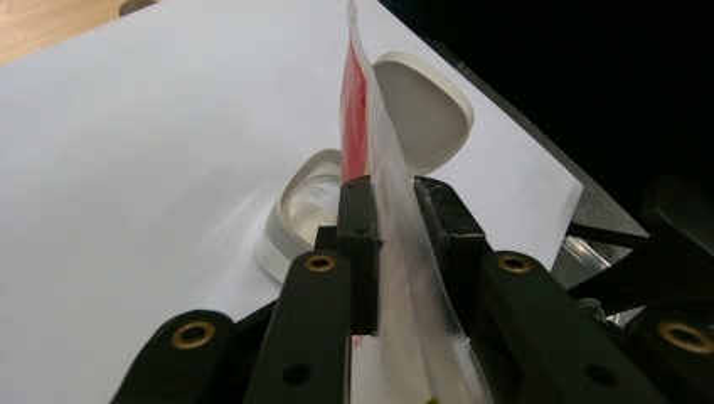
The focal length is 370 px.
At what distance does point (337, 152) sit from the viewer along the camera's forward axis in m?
0.246

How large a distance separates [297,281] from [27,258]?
10.90 inches

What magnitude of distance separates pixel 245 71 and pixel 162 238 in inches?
7.36

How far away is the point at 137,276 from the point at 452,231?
263 millimetres

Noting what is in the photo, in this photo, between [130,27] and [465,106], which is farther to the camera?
[130,27]

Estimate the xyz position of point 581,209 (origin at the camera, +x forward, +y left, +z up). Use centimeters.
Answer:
(137.5, -85.0, -2.8)

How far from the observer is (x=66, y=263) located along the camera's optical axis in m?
0.253

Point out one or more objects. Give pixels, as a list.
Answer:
- thin pouch [359, 110]

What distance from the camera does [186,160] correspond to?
1.027ft

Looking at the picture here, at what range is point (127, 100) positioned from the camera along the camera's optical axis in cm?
31.5

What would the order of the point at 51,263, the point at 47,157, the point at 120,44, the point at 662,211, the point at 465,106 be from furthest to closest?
the point at 662,211, the point at 120,44, the point at 47,157, the point at 51,263, the point at 465,106

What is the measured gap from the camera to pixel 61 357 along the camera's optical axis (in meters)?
0.233

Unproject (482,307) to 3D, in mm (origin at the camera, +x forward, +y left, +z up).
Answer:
(76, -26, -22)

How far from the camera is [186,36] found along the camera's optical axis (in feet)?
1.185

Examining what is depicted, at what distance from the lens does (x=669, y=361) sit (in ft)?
0.190

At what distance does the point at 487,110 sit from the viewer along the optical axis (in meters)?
0.473

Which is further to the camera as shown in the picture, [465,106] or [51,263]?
[51,263]

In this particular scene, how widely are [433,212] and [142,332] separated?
25.1cm
